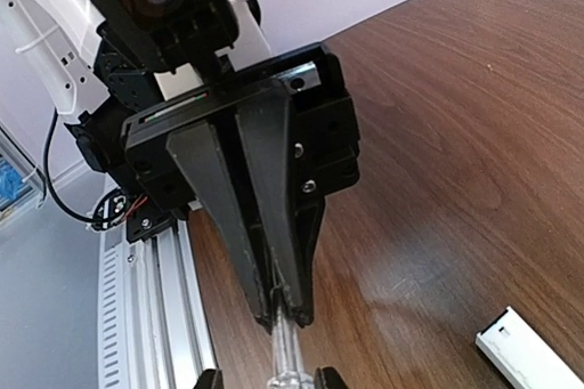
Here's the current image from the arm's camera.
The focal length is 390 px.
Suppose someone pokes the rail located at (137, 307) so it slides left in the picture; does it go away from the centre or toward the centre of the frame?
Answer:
Away from the centre.
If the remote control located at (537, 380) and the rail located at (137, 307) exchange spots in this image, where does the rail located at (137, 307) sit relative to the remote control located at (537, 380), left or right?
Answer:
Right.
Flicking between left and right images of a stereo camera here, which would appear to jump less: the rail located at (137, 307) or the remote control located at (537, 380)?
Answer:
The rail.
